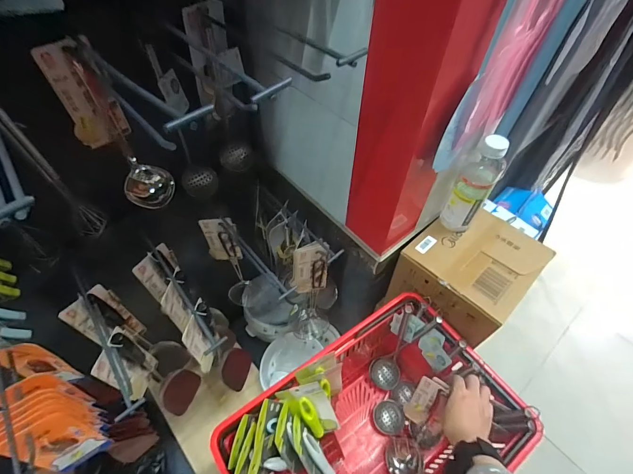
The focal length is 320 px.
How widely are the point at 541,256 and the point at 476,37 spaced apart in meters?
0.470

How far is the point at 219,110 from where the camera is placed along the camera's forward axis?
2.043 ft

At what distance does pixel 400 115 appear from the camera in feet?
1.331

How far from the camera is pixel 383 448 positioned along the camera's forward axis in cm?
71.4

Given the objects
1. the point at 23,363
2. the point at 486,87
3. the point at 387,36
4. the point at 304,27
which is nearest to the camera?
the point at 387,36

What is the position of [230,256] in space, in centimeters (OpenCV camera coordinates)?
(-20.4, 4.5, 76.1)

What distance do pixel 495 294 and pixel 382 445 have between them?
425mm

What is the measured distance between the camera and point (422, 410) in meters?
0.635

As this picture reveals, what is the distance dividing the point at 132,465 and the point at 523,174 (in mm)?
1467

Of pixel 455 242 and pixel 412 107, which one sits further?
pixel 455 242

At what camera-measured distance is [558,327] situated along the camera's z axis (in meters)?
1.391

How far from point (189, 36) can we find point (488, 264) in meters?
0.649

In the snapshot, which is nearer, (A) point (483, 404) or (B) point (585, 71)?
(A) point (483, 404)

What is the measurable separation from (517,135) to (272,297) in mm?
892

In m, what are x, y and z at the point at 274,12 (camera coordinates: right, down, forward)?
(-0.065, -0.347, 0.497)

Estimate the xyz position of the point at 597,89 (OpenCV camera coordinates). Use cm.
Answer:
(67.4, -35.5, 77.2)

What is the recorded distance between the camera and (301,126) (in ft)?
2.018

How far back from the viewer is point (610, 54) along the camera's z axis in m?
0.709

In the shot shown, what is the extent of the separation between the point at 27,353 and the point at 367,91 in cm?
66.6

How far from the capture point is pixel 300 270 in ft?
2.130

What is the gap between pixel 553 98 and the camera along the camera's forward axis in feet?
2.602

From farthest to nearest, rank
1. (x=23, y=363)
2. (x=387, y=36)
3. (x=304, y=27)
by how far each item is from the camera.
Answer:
(x=23, y=363) > (x=304, y=27) > (x=387, y=36)
